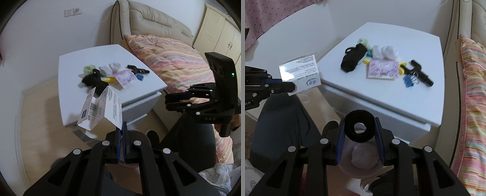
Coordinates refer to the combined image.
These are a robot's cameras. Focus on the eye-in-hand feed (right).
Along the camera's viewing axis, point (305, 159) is 6.2 cm out.
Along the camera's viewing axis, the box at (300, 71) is 15.0 cm out.
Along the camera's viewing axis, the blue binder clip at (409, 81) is 21.3 cm out.
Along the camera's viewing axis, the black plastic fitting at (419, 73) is 21.7 cm out.
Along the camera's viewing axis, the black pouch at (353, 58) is 23.8 cm out.
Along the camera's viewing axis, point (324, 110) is 78.7 cm out.
